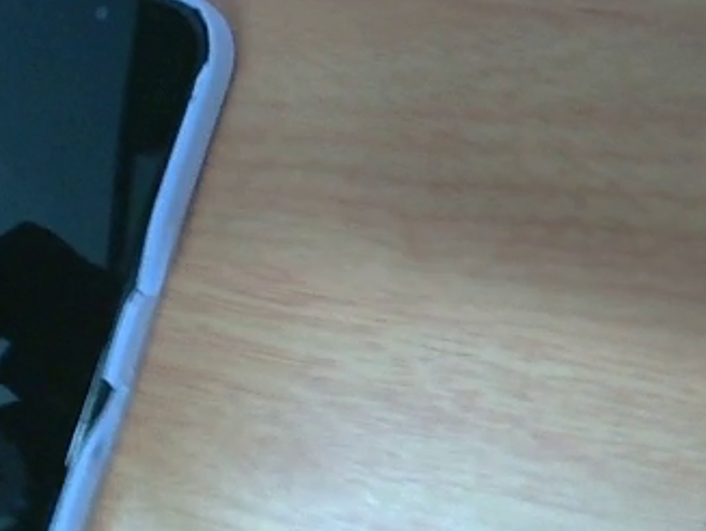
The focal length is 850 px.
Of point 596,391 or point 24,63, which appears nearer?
point 596,391

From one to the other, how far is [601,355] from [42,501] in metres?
0.132

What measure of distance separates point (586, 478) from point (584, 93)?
0.076 meters

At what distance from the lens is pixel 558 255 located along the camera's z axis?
0.559 ft

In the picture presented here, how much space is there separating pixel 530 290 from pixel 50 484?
0.119 m

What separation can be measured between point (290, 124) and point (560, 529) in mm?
102

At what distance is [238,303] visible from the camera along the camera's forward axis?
0.628ft

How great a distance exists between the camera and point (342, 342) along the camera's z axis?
0.184 metres

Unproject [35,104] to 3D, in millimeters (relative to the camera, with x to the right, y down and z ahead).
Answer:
(-74, -37, 193)

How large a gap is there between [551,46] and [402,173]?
39mm

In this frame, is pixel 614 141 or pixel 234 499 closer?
pixel 614 141

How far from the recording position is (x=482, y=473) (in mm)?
177

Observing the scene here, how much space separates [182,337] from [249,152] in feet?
0.150

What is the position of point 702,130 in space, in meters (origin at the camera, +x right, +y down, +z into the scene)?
(0.066, -0.025, 0.161)

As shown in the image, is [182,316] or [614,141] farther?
[182,316]

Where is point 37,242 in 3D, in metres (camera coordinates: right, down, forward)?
(-0.074, -0.005, 0.195)

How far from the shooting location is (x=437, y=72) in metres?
0.176

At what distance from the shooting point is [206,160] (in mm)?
192

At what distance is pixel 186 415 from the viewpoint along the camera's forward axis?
19.6 cm

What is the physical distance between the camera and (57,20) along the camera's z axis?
190 mm

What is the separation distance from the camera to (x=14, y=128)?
19.6 cm
